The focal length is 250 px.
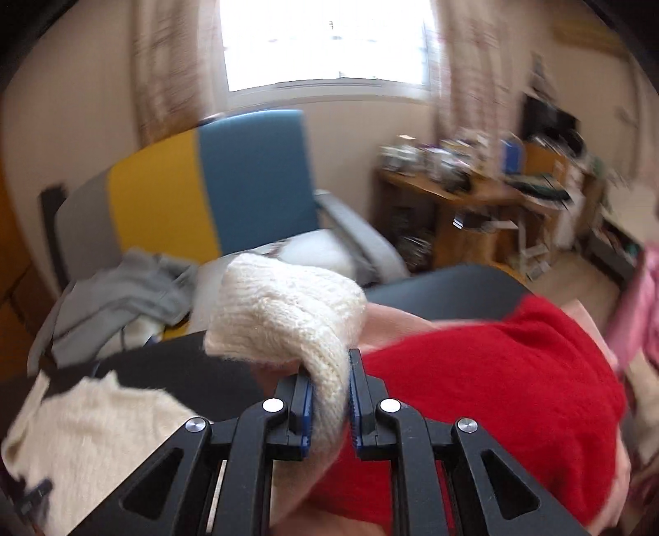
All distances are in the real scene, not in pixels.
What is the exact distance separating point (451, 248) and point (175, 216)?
1.023 meters

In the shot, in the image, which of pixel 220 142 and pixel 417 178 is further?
pixel 417 178

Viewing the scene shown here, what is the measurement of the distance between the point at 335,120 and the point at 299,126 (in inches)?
12.25

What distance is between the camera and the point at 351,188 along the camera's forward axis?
1.151 metres

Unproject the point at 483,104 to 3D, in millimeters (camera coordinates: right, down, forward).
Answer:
(744, -881, 808)

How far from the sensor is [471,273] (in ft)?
1.512

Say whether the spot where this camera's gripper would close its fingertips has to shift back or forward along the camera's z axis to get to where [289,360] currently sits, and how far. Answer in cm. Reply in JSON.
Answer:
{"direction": "back", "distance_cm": 3.0}

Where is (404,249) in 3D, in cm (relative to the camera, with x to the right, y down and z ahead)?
(34.5, -17.5, 112.0)

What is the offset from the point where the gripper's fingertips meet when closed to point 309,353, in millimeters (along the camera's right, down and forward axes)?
(-9, -11, -35)

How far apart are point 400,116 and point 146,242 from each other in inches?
48.84

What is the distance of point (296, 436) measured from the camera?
2.69 inches

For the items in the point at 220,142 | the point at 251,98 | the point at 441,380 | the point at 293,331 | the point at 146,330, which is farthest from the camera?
the point at 251,98

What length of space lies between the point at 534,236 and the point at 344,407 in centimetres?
153.0

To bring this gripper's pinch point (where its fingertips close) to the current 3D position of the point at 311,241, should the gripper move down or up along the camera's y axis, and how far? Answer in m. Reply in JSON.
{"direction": "up", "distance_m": 0.171}

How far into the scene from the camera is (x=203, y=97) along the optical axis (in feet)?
1.972

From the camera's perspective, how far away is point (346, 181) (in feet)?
3.693

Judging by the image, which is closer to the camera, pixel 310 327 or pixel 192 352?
pixel 310 327

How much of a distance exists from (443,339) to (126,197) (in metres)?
0.991

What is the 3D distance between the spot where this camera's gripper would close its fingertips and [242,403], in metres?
0.234

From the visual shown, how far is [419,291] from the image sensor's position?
0.431 m

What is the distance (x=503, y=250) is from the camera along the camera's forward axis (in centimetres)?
101.6

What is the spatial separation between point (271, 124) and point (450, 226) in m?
0.739

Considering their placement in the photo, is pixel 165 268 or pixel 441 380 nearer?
pixel 441 380

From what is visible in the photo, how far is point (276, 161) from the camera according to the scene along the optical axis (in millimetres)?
762

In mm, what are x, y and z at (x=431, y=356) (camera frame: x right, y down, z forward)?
(100, 67, 229)

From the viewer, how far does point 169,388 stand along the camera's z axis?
0.310 metres

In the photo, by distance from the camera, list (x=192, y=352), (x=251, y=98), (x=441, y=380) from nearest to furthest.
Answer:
1. (x=441, y=380)
2. (x=192, y=352)
3. (x=251, y=98)
